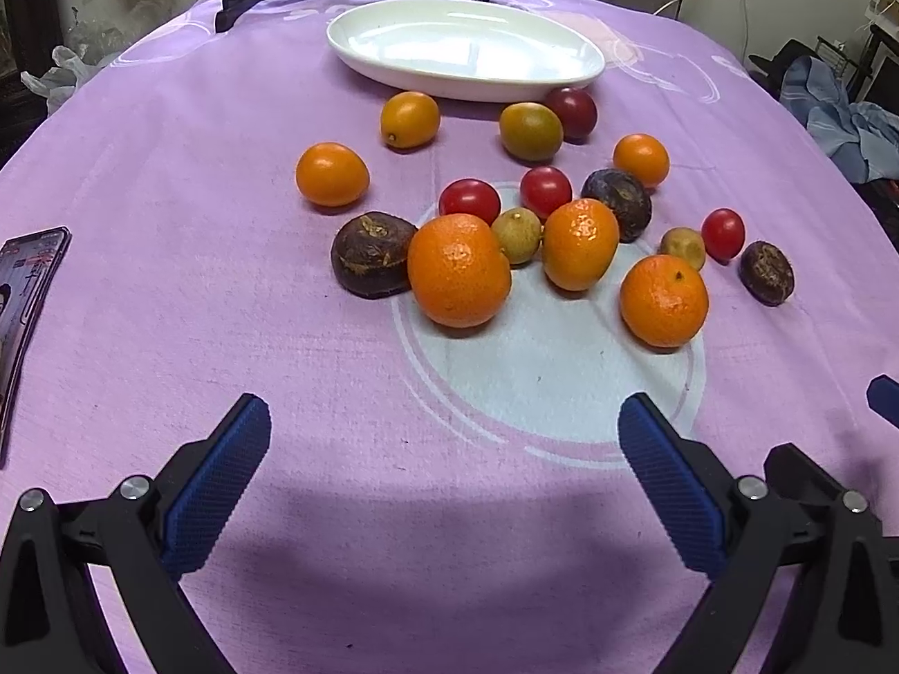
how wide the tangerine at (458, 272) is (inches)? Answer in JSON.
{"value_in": 1.5}
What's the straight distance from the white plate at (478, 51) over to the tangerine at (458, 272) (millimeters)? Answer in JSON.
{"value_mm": 314}
